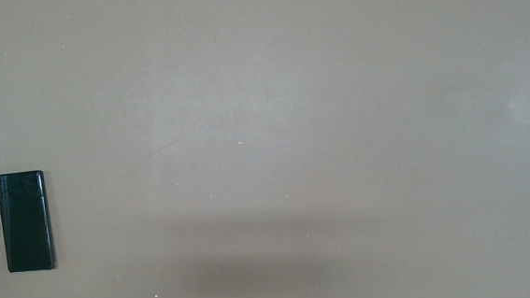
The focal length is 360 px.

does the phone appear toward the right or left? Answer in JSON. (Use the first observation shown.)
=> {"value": "left"}
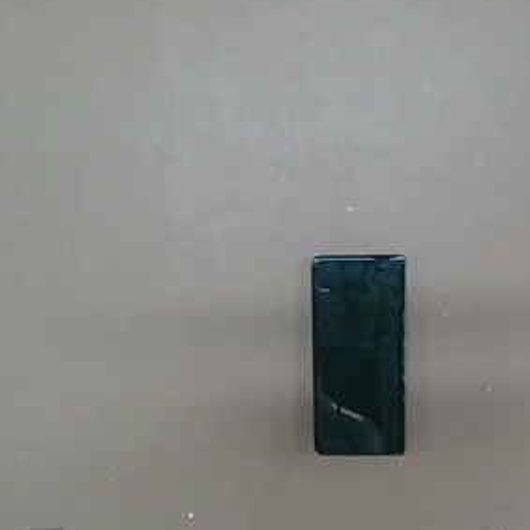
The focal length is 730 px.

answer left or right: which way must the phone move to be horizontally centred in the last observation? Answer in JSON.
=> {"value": "left"}
